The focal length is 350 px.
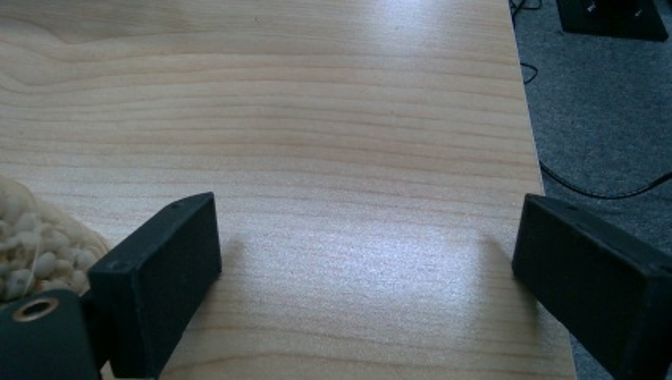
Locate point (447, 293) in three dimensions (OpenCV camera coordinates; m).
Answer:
(0.032, 0.029, 0.097)

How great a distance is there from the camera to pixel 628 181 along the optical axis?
2.717 feet

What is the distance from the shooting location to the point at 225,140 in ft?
0.40

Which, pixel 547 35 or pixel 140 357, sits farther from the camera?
pixel 547 35

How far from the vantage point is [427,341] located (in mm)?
91

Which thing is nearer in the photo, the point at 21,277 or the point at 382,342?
the point at 21,277

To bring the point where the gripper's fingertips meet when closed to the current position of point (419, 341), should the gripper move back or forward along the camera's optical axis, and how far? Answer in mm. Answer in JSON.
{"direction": "back", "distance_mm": 21}

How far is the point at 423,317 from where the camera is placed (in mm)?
94

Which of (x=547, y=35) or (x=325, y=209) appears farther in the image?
(x=547, y=35)

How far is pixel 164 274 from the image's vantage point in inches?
2.56

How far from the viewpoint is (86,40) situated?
0.480ft

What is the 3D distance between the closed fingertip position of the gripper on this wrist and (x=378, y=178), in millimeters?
12

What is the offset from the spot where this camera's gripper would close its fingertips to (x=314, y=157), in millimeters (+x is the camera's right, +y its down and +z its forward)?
(-16, -18, 6)

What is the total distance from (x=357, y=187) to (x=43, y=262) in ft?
0.27

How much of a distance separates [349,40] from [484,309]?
11.5 cm

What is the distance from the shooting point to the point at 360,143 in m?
0.12

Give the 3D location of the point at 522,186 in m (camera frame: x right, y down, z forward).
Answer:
(0.062, -0.001, 0.113)

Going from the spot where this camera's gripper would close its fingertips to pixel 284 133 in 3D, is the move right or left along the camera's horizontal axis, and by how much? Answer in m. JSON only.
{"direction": "left", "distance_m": 0.027}

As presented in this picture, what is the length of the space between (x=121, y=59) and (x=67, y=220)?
0.270ft

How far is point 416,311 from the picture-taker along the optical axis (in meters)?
0.10

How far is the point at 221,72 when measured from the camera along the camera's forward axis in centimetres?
13.7

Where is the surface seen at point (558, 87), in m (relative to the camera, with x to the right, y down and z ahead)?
(0.635, -0.289, 0.972)

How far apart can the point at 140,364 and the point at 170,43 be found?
0.13 metres

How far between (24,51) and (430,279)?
0.18m

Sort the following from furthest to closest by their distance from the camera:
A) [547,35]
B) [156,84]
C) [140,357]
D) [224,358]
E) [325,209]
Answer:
[547,35] → [156,84] → [325,209] → [224,358] → [140,357]

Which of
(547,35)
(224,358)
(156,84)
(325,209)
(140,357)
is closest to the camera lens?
(140,357)

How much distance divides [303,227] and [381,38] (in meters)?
0.09
